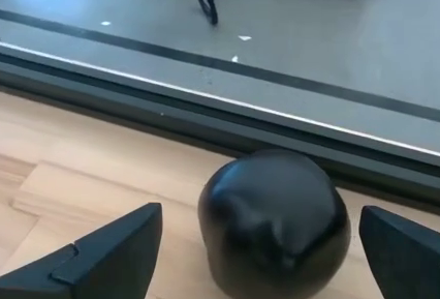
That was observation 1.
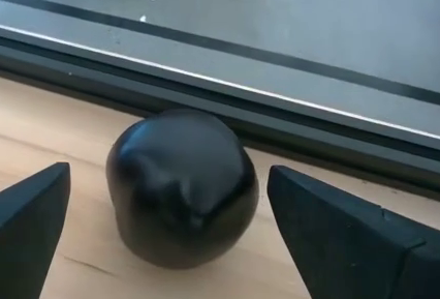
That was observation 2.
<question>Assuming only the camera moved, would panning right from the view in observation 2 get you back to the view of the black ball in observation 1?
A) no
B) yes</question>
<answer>A</answer>
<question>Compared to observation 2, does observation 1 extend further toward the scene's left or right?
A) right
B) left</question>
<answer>B</answer>
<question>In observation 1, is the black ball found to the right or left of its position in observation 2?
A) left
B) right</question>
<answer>B</answer>
